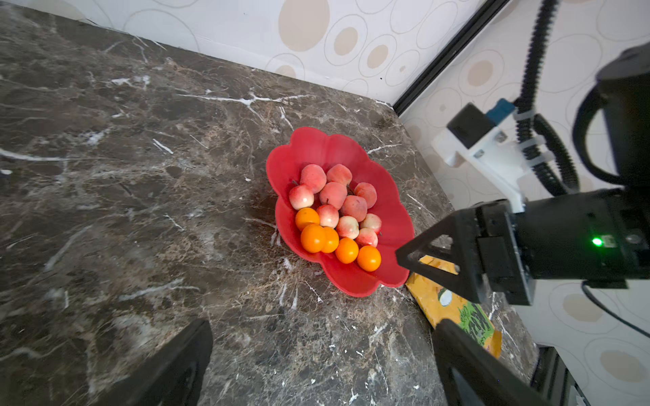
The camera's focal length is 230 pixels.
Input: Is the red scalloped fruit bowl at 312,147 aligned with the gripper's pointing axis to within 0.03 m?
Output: yes
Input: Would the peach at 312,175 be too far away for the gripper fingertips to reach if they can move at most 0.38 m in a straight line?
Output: no
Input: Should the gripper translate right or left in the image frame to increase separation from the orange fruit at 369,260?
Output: left
